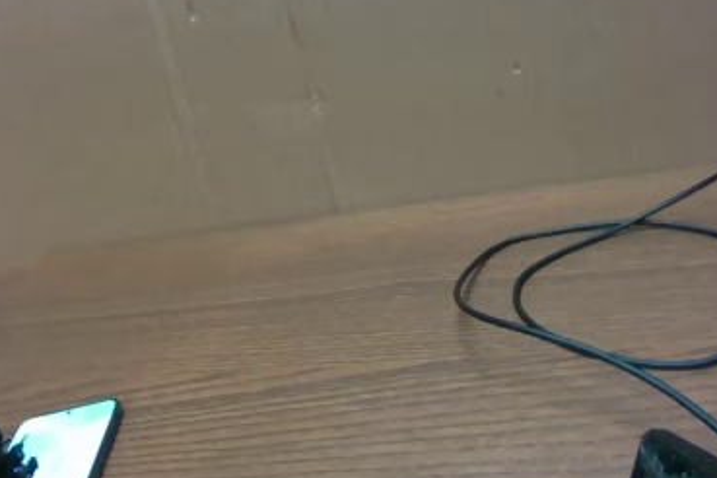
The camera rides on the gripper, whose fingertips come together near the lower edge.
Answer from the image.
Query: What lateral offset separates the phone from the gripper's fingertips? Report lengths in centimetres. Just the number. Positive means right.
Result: -17.5
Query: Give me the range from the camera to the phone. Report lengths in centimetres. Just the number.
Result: 41.2
